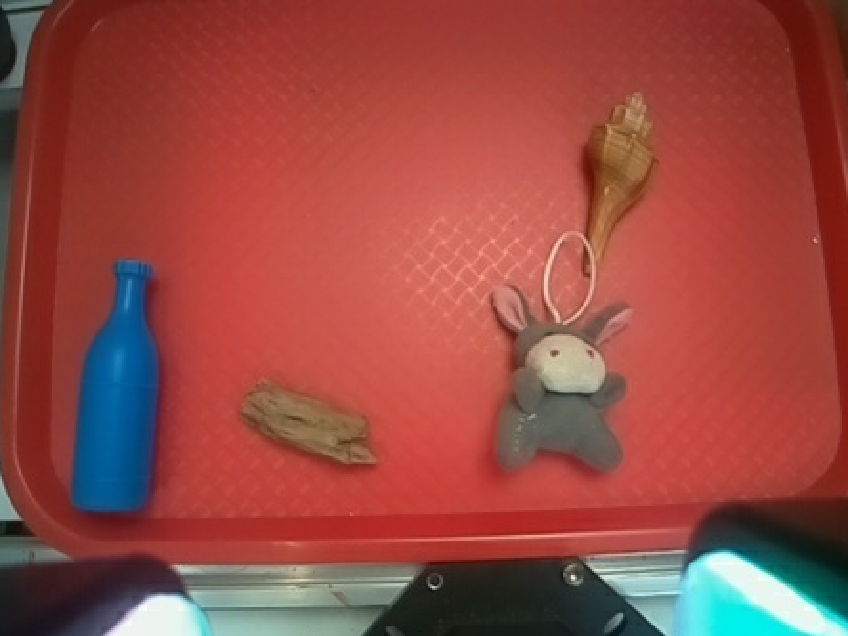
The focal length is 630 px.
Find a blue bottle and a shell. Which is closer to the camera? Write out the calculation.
Blue bottle: at (121, 392), depth ≈ 27.4 cm
Shell: at (621, 163), depth ≈ 30.4 cm
Depths: 27.4 < 30.4
Closer: blue bottle
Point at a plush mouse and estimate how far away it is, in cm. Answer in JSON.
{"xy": [560, 396], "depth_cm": 28.2}
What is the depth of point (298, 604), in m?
0.30
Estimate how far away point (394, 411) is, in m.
0.30
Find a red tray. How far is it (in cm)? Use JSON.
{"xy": [445, 107], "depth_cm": 32.0}
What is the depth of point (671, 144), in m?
0.32
